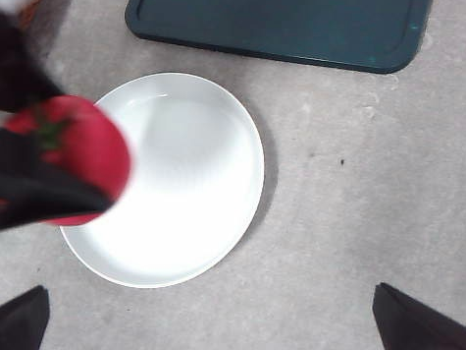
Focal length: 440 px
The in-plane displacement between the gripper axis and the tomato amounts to 72 mm left and 10 mm up.
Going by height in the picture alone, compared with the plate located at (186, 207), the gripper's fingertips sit lower.
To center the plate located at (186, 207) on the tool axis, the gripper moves 20 mm left and 72 mm down.
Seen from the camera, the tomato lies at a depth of 245 mm.
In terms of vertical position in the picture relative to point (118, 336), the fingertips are further up.
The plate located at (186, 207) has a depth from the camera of 366 mm.
